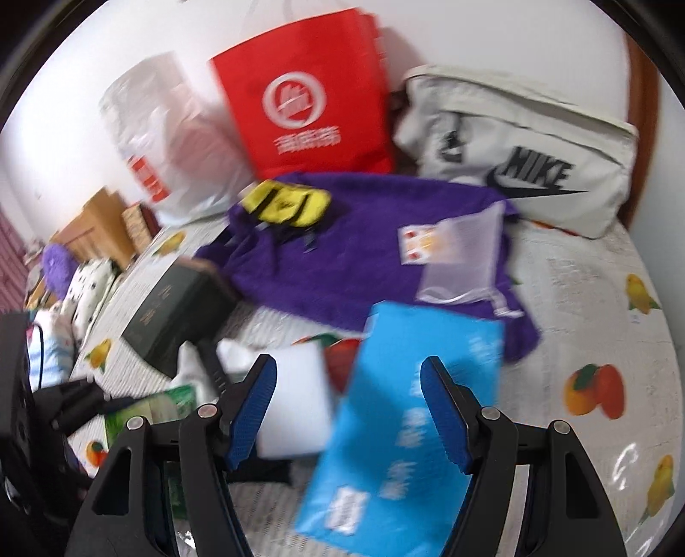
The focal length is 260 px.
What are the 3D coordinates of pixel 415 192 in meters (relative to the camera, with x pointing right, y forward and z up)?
(0.086, 0.314, 0.128)

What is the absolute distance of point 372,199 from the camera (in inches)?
13.45

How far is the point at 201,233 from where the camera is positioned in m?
0.41

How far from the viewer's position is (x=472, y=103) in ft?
0.71

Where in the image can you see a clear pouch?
[463,257]

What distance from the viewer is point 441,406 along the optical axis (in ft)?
0.28

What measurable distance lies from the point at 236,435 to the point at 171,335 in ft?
0.61

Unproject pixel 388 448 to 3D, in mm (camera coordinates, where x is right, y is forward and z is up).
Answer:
(21, 116, -80)

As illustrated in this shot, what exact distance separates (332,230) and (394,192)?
9.8cm

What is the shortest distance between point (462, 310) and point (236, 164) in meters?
0.41

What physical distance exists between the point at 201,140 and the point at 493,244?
433 millimetres

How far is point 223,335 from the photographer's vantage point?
25.6 centimetres

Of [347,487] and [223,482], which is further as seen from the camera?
[347,487]

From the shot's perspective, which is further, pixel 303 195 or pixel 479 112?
pixel 303 195

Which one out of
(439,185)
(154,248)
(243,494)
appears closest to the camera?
(243,494)

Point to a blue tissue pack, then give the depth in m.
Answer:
(403, 429), 0.120 m

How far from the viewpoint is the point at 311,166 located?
36.8cm

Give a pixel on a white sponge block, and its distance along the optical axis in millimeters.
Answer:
(300, 403), 162 millimeters

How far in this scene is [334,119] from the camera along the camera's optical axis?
0.985 ft

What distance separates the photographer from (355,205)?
34.4 centimetres
